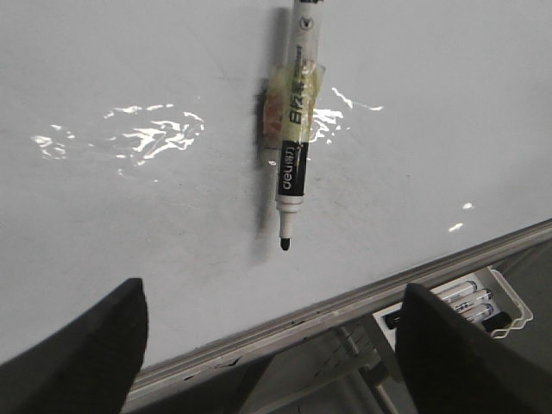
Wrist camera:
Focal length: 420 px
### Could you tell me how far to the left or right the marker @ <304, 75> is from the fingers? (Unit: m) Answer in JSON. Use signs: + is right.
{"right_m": 0.016}

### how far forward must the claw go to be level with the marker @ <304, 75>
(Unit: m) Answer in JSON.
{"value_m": 0.120}

